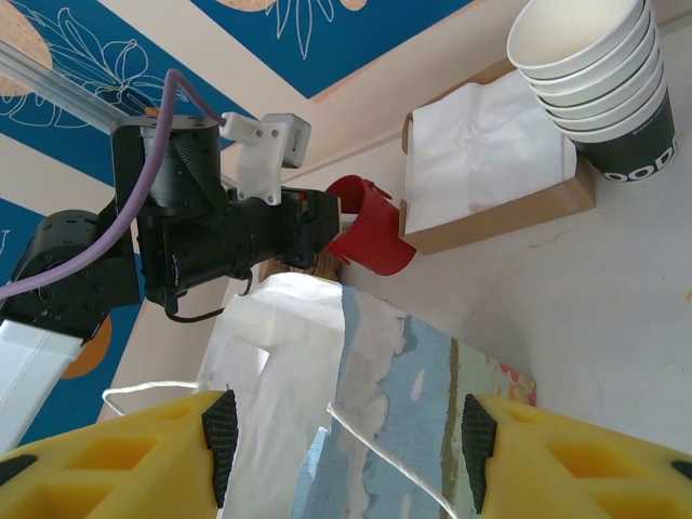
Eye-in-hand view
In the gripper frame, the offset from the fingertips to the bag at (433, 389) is 6 centimetres right, 13 centimetres down and 14 centimetres forward.
